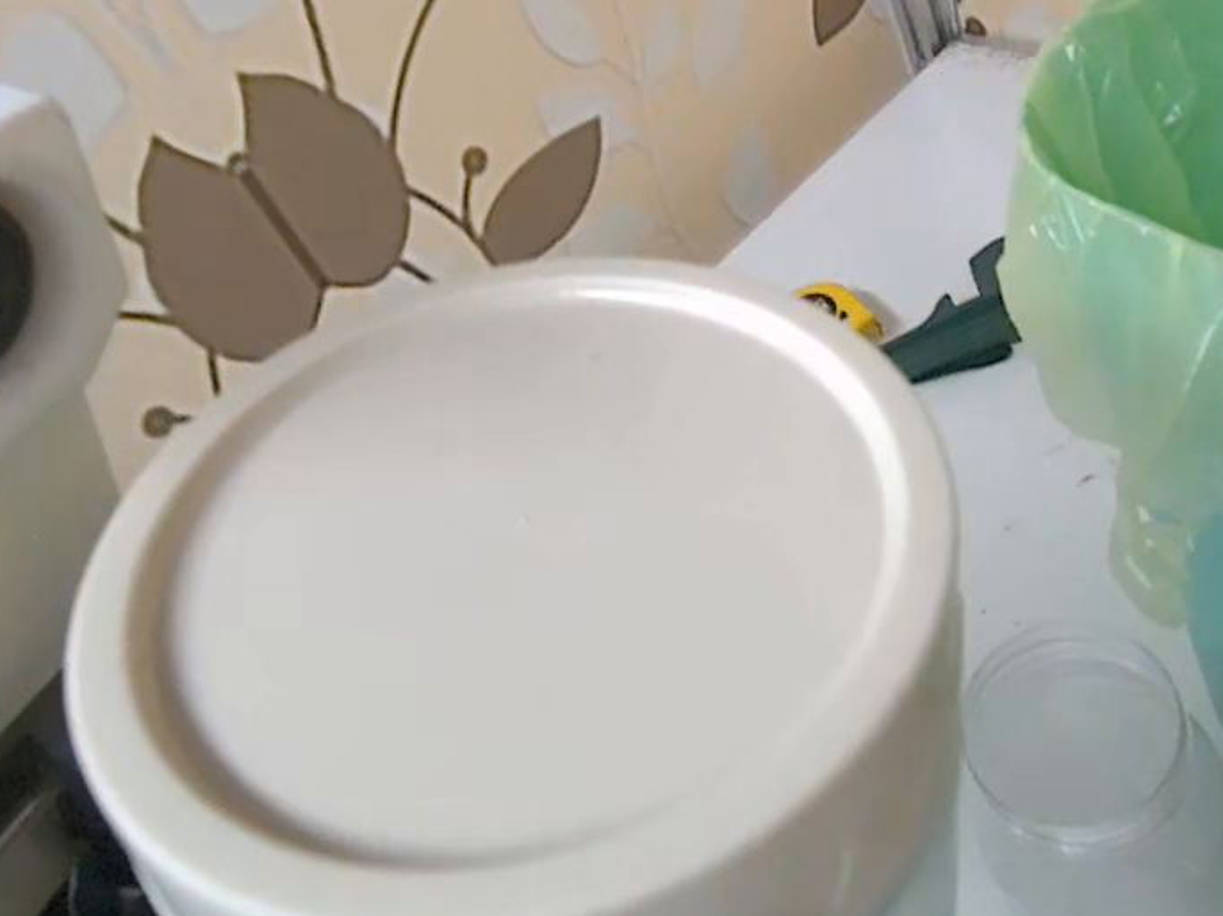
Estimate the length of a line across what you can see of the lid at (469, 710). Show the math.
Actual size ≈ 7.4 cm
Opposite edges: (130, 851), (953, 509)
Apparent size = √((953 - 130)² + (851 - 509)²) = 891 px
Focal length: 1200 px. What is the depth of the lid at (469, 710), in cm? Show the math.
Depth = focal length · actual size / apparent size = 1200 · 7.4 / 891 = 10.0 cm
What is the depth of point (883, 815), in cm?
10.2
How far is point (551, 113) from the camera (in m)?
0.770
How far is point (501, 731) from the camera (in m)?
0.101
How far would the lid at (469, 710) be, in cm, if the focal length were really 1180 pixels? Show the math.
Depth = focal length · actual size / apparent size = 1180 · 7.4 / 891 = 9.8 cm
